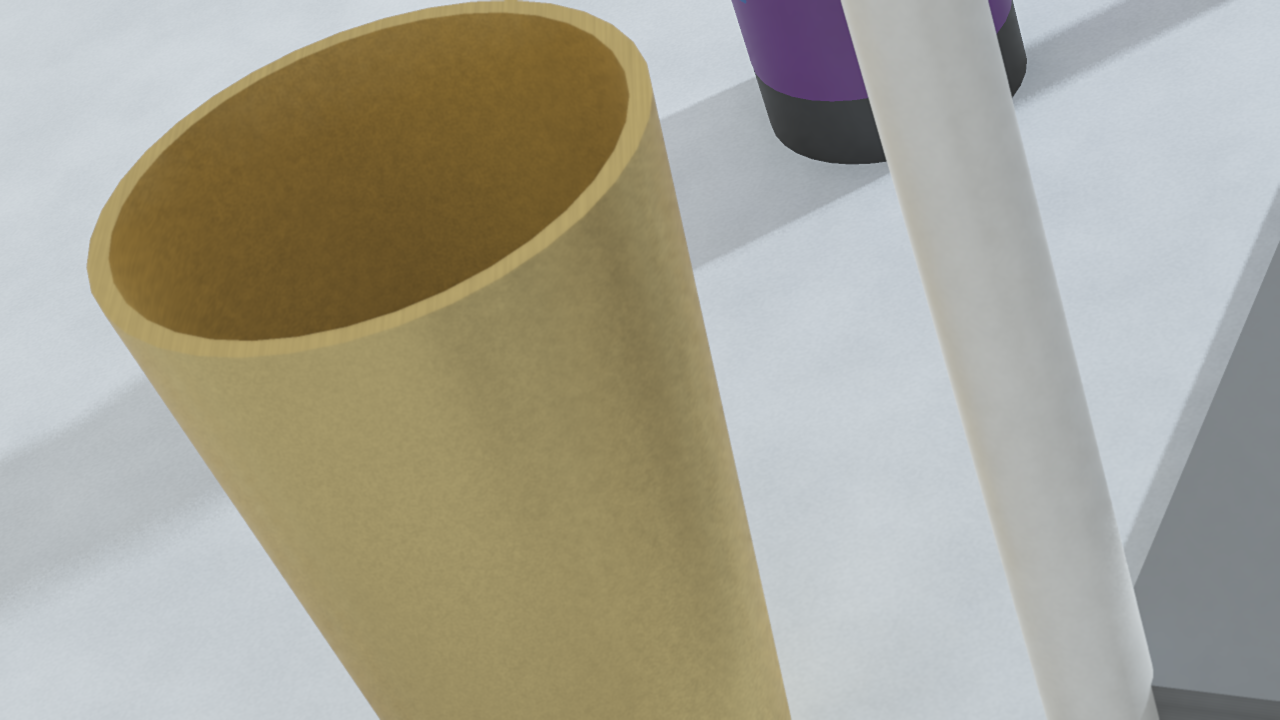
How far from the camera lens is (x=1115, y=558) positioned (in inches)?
13.45

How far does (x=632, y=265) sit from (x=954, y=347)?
4.1 centimetres

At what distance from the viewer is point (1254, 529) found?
37.4cm

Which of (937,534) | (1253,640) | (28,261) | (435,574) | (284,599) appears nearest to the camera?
(435,574)

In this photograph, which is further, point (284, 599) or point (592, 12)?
point (592, 12)

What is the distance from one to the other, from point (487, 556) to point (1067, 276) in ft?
0.550

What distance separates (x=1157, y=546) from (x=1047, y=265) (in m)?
0.078

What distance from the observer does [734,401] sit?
0.457m

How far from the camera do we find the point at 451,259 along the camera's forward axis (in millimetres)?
375

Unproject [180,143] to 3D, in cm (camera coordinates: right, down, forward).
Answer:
(-6.2, -2.9, 35.0)

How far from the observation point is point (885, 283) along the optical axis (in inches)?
18.56

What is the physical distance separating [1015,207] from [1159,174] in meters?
0.175

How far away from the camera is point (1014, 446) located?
0.326 m

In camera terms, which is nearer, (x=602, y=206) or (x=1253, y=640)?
(x=602, y=206)

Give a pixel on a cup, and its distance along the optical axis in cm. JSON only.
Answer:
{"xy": [475, 416], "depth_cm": 30.9}

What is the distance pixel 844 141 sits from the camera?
502mm

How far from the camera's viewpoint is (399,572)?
32.6 cm

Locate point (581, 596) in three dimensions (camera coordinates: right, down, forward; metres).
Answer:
(-0.007, 0.030, 0.333)
